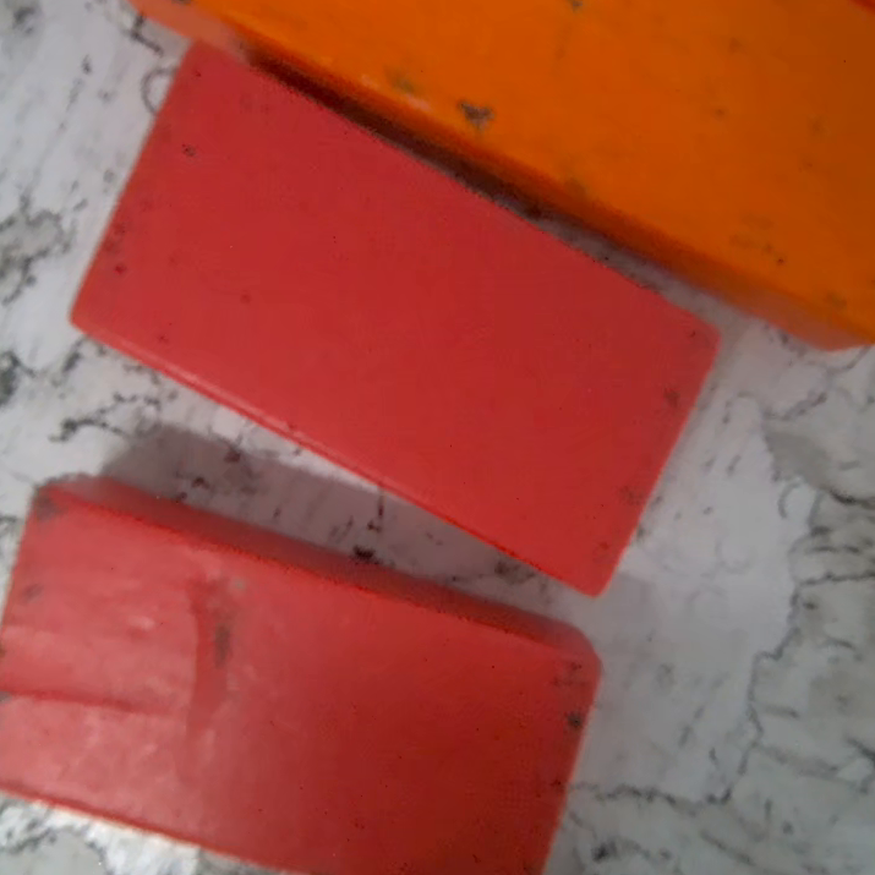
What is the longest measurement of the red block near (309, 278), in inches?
About 2.3 inches.
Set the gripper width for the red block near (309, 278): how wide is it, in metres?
My estimate is 0.029 metres.
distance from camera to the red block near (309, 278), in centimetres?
Maybe 8.2 centimetres.
